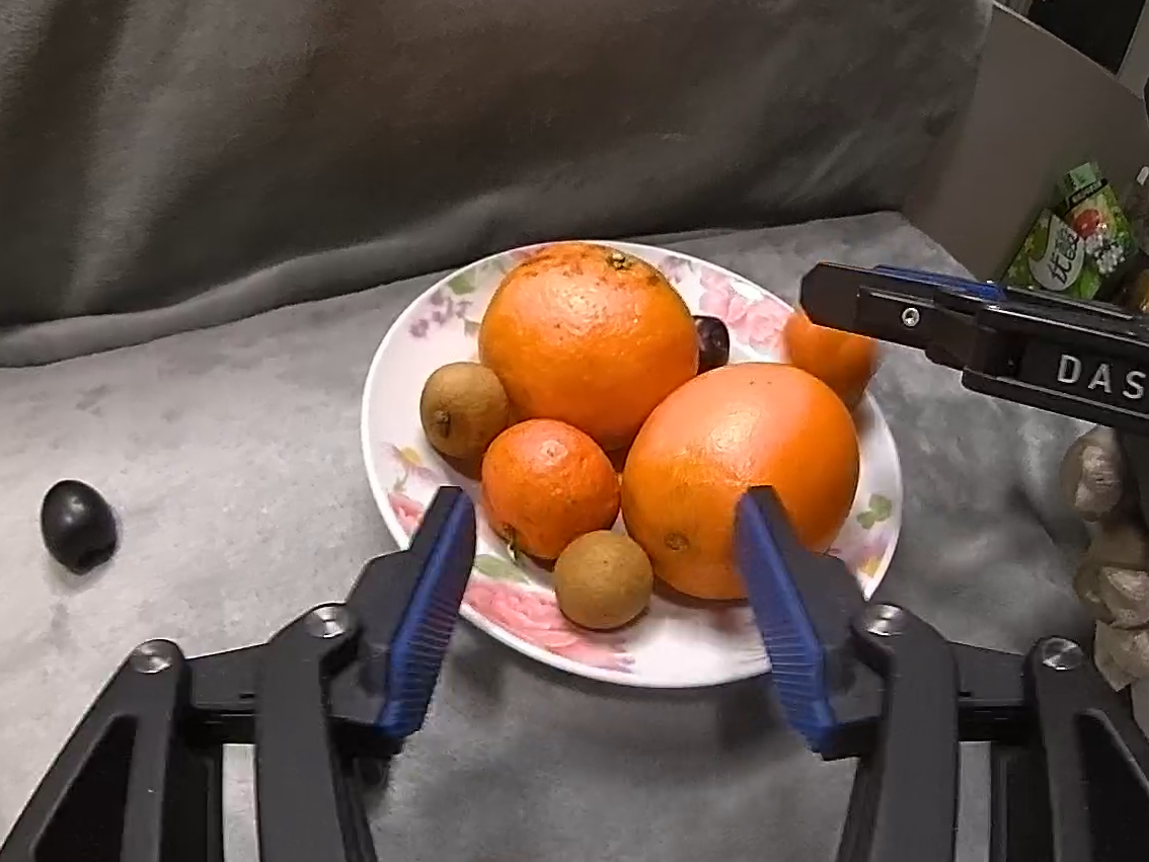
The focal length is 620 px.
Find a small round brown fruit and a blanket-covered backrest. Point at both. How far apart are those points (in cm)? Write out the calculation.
Small round brown fruit: pixel (604, 574), depth ≈ 14.3 cm
Blanket-covered backrest: pixel (131, 62), depth ≈ 15.6 cm
Difference in the image plane ≈ 22.8 cm
Depth difference = 15.6 - 14.3 = 1.3 cm
Straight-line distance = √(difference in the image plane² + depth difference²) = √(22.8² + 1.3²) = 22.8 cm
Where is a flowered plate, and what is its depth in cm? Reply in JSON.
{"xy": [682, 642], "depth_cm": 14.8}
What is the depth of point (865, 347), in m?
0.198
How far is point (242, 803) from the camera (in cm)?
10.5
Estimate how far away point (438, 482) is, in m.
0.175
